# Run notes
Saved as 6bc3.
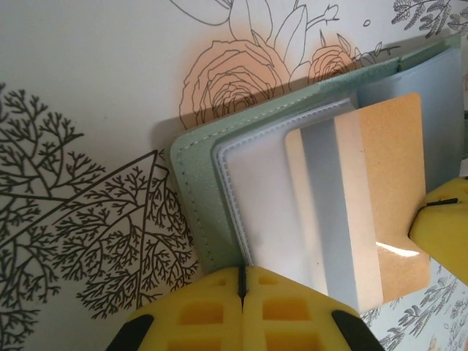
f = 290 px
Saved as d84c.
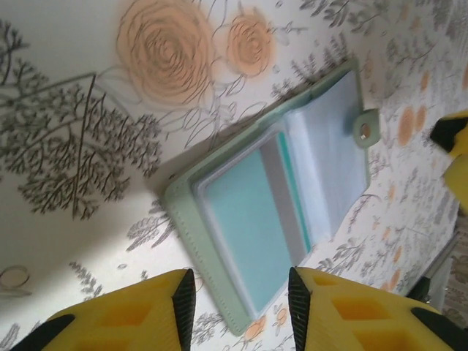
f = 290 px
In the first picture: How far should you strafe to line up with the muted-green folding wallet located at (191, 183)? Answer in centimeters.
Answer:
left: 1.4
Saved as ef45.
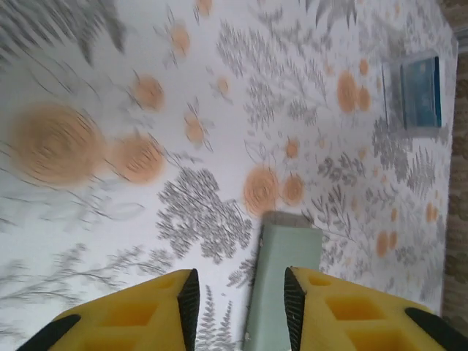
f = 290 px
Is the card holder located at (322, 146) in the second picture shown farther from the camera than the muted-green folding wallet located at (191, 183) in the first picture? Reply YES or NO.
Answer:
YES.
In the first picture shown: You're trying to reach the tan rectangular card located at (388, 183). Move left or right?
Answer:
right
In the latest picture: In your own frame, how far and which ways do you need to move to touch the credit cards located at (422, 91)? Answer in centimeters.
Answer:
right: 24.3 / up: 0.9 / forward: 31.5
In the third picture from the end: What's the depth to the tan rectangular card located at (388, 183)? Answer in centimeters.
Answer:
10.6
